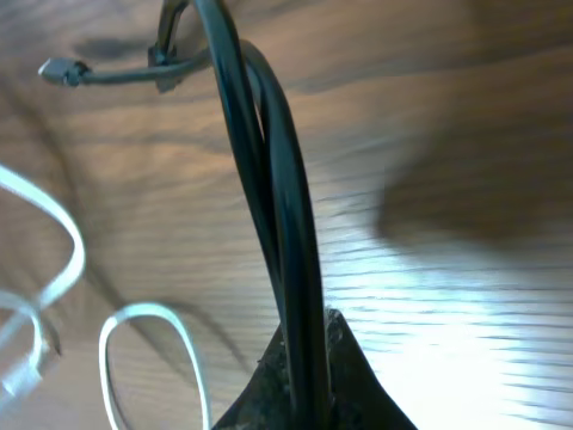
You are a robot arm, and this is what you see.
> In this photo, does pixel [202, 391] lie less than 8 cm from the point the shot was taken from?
No
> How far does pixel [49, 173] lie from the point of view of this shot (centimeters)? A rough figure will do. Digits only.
19
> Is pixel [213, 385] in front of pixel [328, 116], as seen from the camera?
No
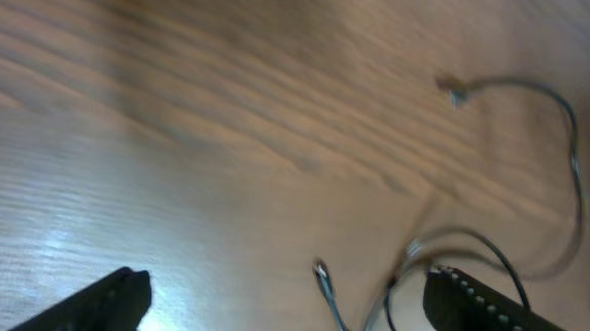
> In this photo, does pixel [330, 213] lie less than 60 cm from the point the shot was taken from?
Yes
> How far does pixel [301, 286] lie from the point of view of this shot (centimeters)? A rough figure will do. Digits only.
26
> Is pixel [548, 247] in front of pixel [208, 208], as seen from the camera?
No
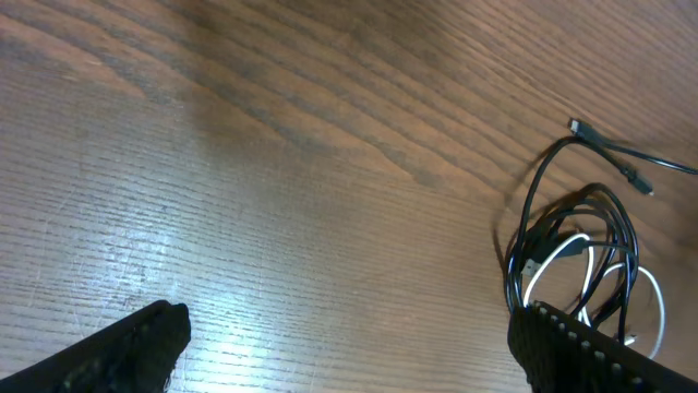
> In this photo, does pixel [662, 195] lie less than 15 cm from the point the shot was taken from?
No
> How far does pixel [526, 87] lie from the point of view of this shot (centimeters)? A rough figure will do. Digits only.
25
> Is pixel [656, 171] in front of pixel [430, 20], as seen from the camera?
No
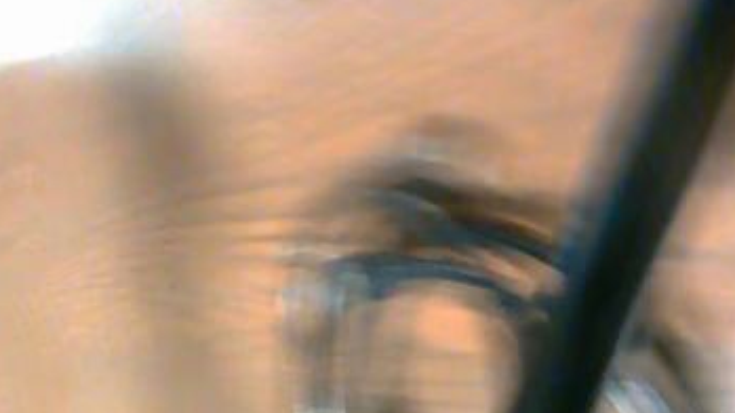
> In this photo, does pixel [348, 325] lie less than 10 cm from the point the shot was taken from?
No
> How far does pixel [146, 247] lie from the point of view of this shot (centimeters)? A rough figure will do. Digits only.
48
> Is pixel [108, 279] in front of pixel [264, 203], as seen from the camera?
No
